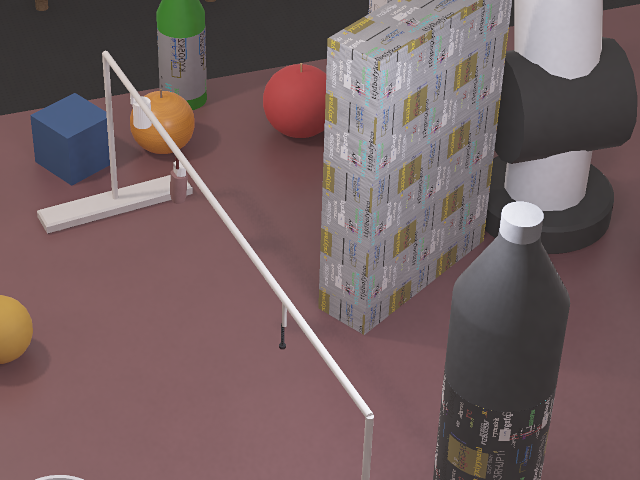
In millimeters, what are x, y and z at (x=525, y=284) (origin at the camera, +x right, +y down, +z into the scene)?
(149, 32, 1120)

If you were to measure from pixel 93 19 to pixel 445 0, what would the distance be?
7.213ft

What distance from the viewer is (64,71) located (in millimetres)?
3283

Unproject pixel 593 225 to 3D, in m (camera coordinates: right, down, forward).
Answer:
(0.276, -0.015, 1.562)

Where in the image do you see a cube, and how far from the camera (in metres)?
(71, 138), 1.606 metres

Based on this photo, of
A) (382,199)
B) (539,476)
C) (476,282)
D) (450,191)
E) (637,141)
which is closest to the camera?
(476,282)

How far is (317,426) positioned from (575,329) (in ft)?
0.925

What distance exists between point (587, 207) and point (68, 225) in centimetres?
52.9

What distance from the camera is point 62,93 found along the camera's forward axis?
3217 mm

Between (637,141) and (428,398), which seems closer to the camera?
(428,398)

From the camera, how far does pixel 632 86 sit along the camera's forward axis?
1.498 m

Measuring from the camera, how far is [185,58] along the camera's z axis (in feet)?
5.614

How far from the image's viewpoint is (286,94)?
5.481 ft

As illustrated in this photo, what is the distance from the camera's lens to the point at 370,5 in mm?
1676

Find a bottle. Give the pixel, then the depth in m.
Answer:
(502,357), 1.141 m

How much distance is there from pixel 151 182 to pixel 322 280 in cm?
25.9

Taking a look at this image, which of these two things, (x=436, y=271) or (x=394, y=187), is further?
(x=436, y=271)

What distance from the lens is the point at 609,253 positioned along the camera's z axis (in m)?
1.575

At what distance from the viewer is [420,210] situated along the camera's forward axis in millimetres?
1447
